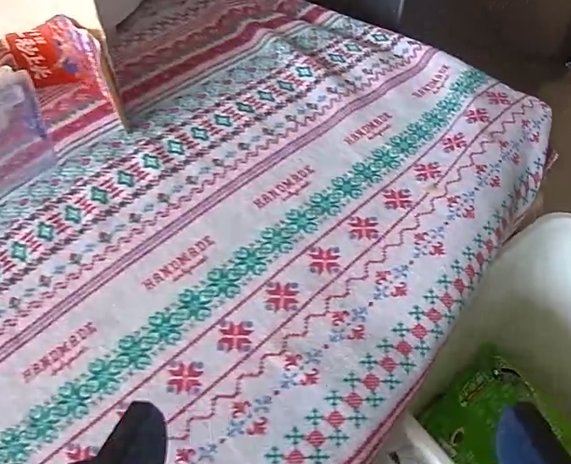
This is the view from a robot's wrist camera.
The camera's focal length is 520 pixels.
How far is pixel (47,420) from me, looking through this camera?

19.1 centimeters.

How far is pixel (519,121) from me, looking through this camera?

29.7 centimeters.

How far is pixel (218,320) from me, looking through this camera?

22.4 centimeters.

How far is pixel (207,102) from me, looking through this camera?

32.4 centimeters.

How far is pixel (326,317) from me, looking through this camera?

22.5 centimeters.

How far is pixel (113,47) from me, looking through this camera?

37.3 centimeters.

